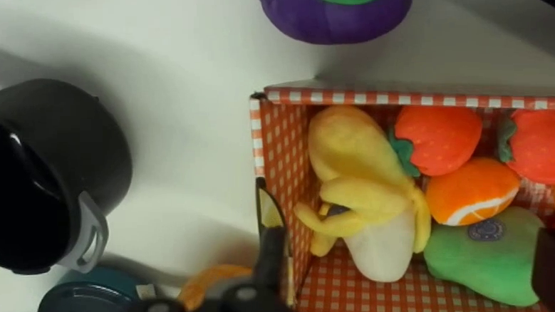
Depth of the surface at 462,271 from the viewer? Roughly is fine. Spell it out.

thirty-four centimetres

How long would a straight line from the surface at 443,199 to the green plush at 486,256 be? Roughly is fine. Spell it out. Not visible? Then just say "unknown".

five centimetres

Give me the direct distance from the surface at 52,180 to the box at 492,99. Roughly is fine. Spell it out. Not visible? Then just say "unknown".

thirty-three centimetres

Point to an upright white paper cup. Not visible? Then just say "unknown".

unknown

